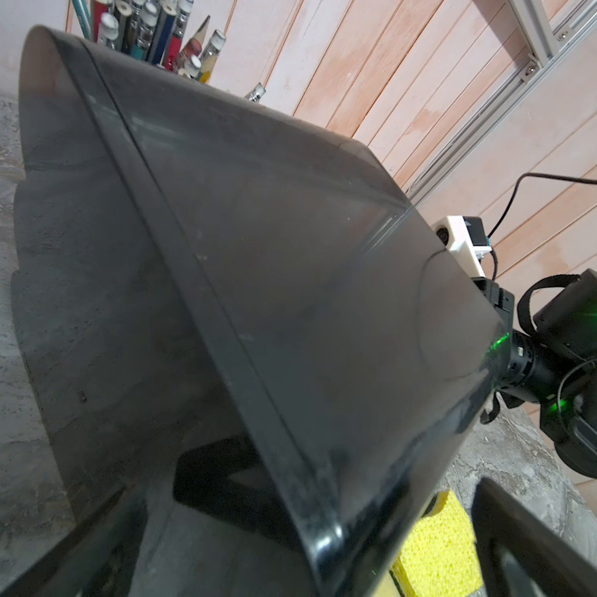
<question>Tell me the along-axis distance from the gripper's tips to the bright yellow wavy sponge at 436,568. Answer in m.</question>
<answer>approximately 0.093 metres</answer>
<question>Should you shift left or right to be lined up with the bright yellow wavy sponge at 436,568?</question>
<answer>right</answer>
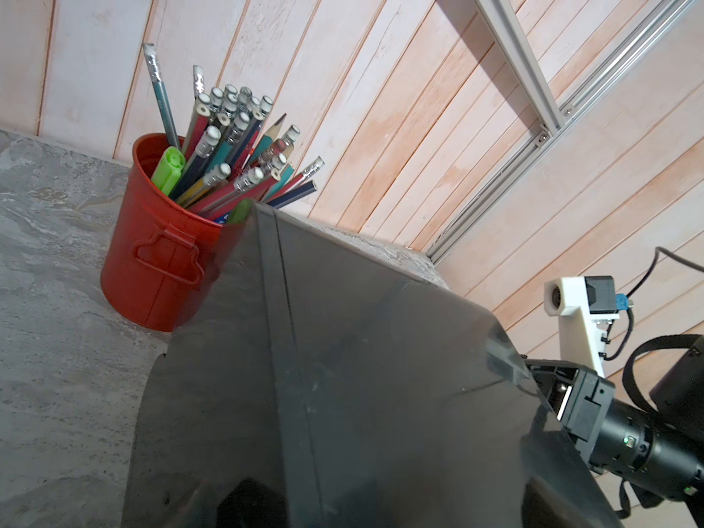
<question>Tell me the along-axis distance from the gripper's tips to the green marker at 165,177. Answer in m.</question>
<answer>approximately 0.149 metres</answer>
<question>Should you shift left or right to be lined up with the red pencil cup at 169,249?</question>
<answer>left</answer>
